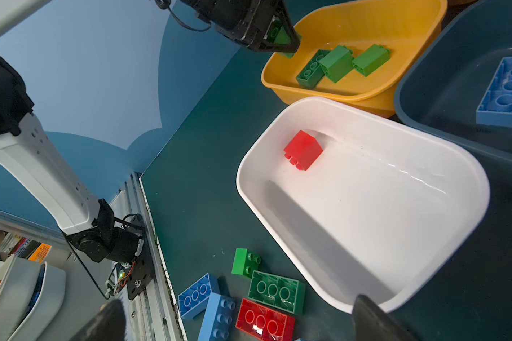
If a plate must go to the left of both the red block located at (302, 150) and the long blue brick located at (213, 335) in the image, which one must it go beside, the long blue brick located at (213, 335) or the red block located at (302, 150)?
the long blue brick
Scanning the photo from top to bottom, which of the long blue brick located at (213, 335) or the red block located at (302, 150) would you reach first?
the red block
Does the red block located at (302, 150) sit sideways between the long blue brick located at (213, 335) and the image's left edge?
no
